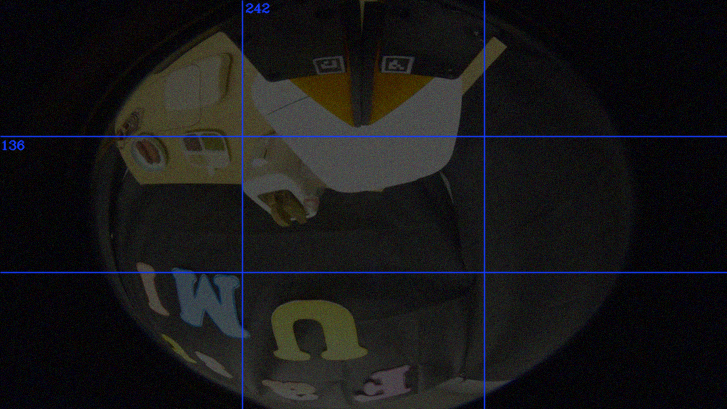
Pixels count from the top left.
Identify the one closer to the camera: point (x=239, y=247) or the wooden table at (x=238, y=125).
wooden table at (x=238, y=125)

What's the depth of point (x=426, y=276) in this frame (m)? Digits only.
0.663

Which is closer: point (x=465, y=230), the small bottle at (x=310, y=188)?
small bottle at (x=310, y=188)

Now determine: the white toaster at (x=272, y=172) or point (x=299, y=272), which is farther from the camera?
point (x=299, y=272)

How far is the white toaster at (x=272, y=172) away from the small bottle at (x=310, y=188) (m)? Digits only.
0.093

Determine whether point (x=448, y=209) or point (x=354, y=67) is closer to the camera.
point (x=354, y=67)

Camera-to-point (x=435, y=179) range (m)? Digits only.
0.907

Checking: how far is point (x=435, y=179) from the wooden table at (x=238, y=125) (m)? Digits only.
0.910

